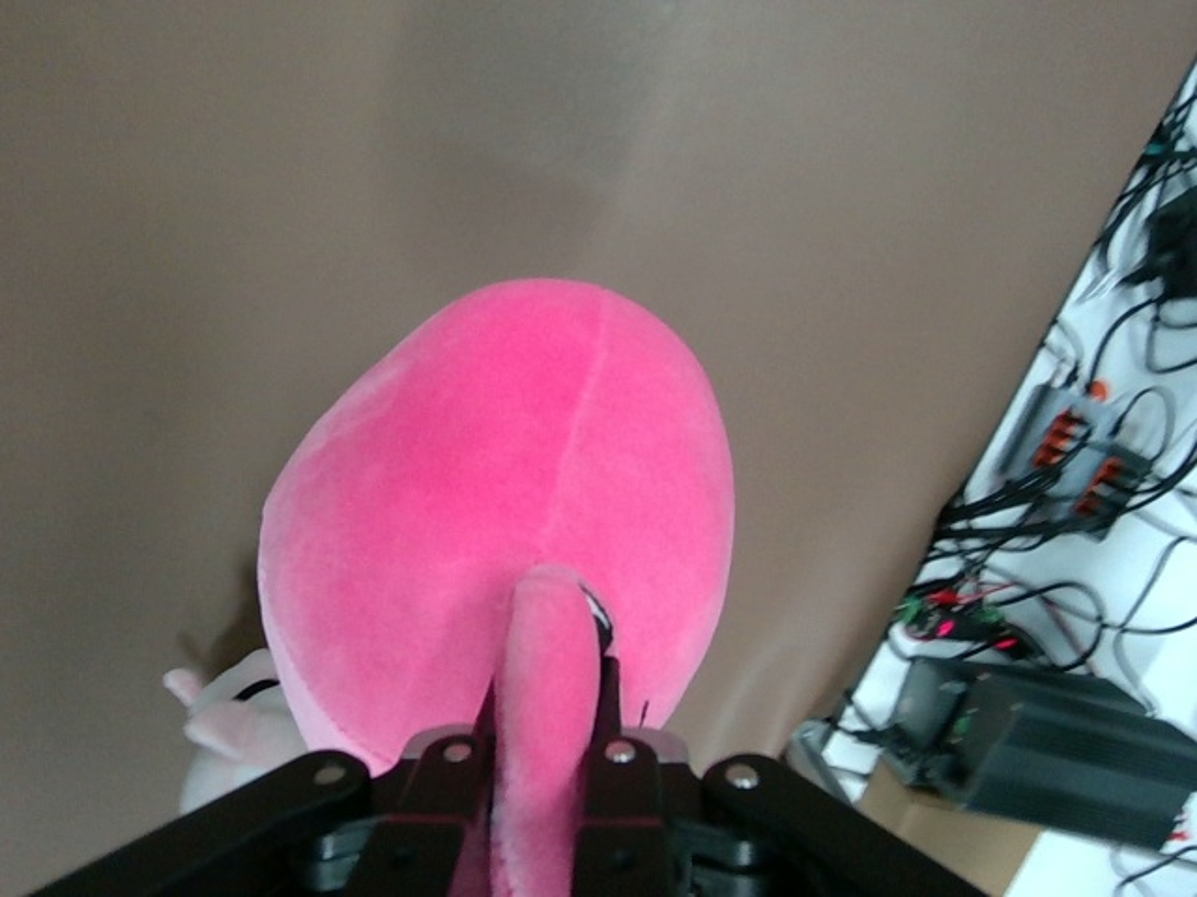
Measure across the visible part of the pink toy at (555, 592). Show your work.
Actual span ≈ 12.8 cm
Edges: (302, 445), (693, 673)
Span in the image = sqrt((693 - 302)^2 + (673 - 445)^2) = 453 px
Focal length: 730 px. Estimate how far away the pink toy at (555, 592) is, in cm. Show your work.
Distance = focal length * actual span / span in the image = 730 * 12.8 / 453 = 20.6 cm
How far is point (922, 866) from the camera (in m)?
0.093
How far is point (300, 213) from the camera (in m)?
0.534
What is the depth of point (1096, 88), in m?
0.588
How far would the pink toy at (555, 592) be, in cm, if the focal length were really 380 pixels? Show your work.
Distance = focal length * actual span / span in the image = 380 * 12.8 / 453 = 10.7 cm
